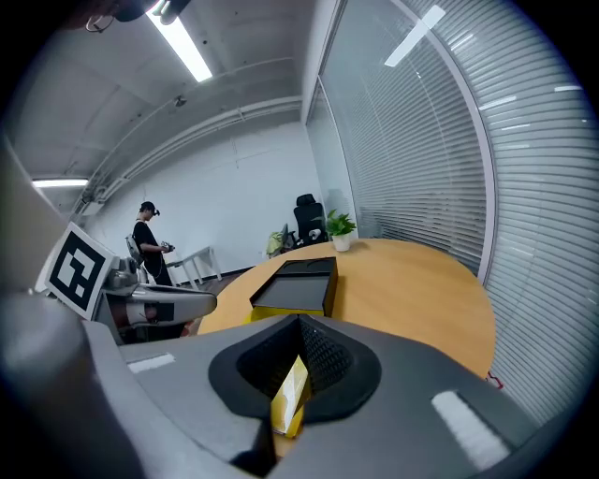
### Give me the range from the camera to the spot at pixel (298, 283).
Around 0.413 m

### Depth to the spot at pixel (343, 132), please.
Around 1.026 m

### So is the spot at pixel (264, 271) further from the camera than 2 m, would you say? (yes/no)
No

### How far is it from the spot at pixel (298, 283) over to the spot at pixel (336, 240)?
Around 0.402 m

